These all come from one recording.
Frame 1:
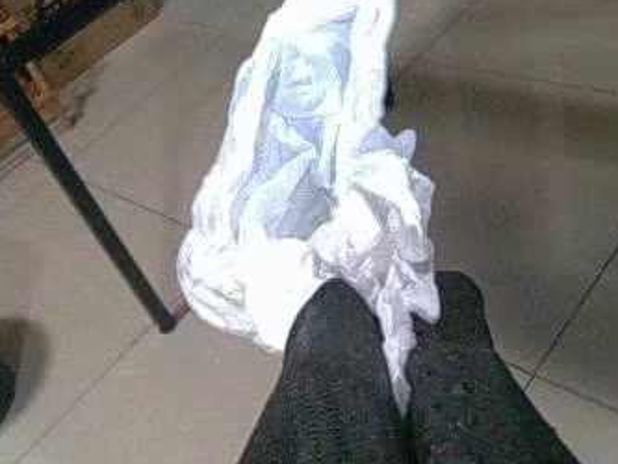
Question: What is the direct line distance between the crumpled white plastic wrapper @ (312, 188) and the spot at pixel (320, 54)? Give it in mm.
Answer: roughly 24 millimetres

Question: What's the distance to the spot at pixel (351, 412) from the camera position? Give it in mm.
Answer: roughly 65 millimetres

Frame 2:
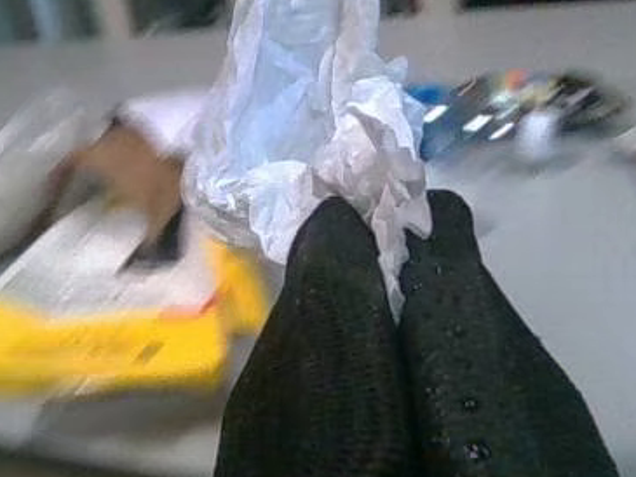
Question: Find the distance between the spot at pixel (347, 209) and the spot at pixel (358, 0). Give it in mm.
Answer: roughly 59 millimetres

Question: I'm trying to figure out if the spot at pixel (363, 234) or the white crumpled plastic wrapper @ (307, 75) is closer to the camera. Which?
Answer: the spot at pixel (363, 234)

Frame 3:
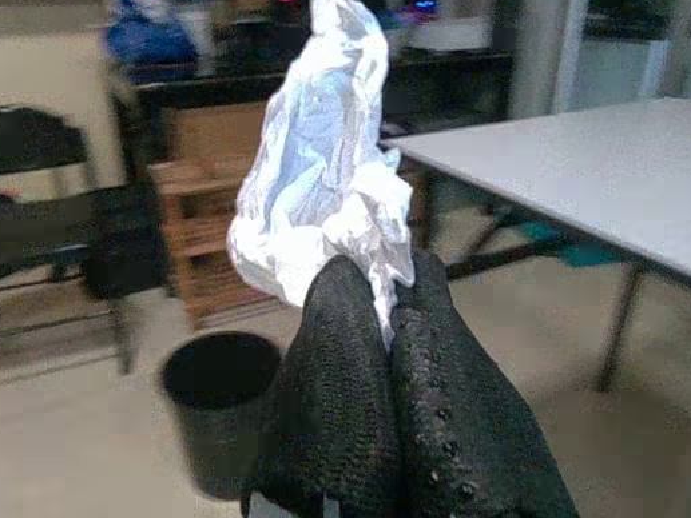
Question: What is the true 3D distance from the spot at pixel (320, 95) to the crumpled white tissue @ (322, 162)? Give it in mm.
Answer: roughly 17 millimetres

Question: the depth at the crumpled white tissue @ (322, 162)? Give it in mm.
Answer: roughly 129 millimetres

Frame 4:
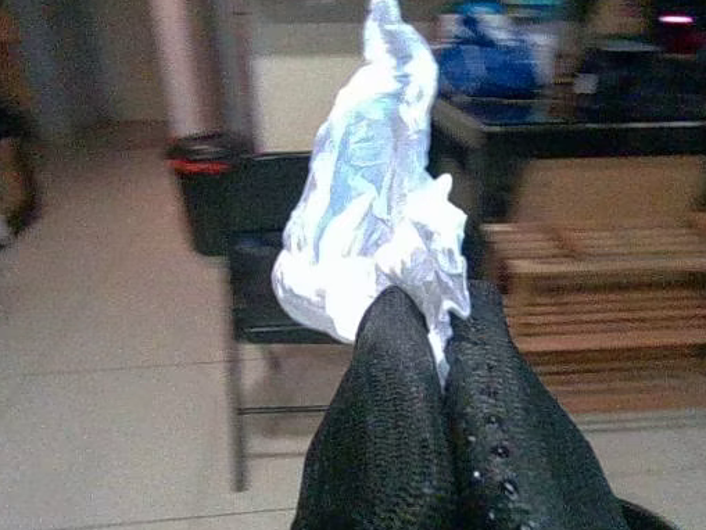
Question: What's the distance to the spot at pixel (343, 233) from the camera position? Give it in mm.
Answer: roughly 126 millimetres

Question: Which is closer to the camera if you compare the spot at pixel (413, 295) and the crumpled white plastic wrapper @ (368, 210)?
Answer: the spot at pixel (413, 295)

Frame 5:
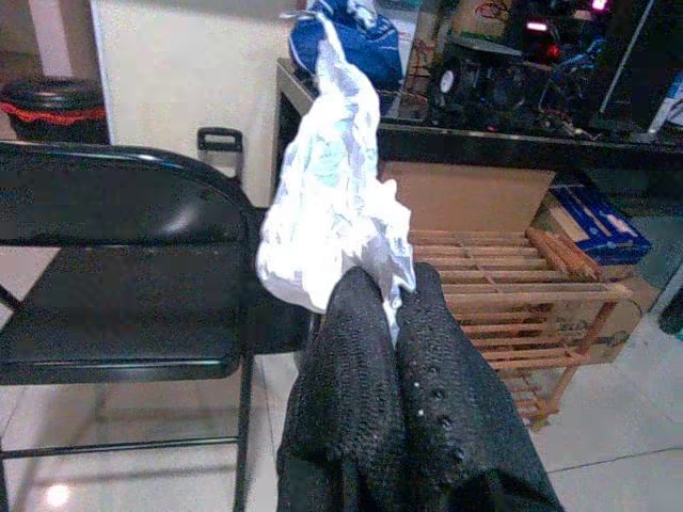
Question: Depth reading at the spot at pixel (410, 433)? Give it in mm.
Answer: roughly 58 millimetres

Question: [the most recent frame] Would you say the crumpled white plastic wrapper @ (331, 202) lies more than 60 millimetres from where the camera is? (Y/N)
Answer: Y

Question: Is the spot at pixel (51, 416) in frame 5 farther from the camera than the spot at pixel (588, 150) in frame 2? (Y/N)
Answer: Y

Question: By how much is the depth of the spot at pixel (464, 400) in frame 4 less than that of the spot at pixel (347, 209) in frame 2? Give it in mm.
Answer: 27 millimetres

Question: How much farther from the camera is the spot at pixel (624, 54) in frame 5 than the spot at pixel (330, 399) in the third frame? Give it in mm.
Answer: 809 millimetres

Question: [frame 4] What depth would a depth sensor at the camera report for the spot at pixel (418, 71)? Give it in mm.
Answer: roughly 136 millimetres

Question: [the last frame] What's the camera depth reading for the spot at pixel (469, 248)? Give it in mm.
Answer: roughly 904 millimetres

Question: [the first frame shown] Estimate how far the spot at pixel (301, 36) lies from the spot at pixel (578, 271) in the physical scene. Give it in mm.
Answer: roughly 950 millimetres

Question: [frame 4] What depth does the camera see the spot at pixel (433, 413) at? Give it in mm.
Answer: roughly 62 millimetres

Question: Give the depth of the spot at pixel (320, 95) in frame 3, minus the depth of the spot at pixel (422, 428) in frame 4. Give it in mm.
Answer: 70 millimetres

